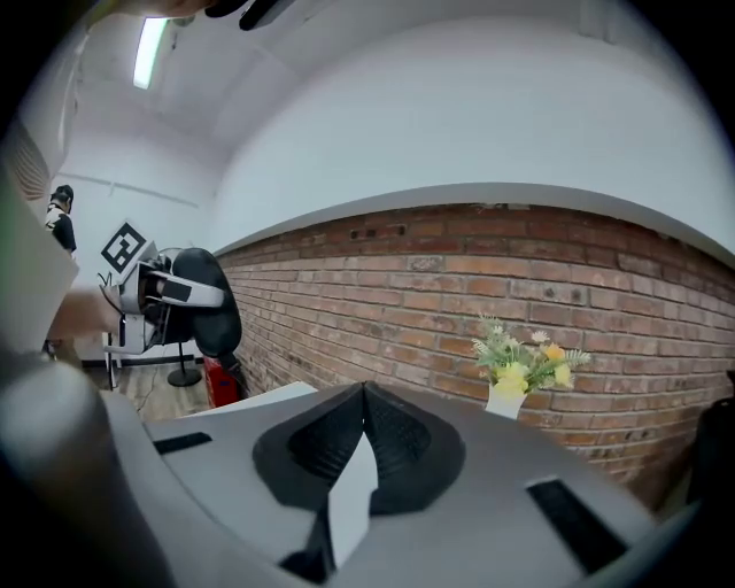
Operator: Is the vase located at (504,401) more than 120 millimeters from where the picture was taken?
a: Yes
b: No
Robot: a
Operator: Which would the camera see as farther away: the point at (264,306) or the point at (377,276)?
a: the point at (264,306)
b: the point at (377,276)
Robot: a
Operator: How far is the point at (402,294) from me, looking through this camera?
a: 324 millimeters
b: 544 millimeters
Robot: b
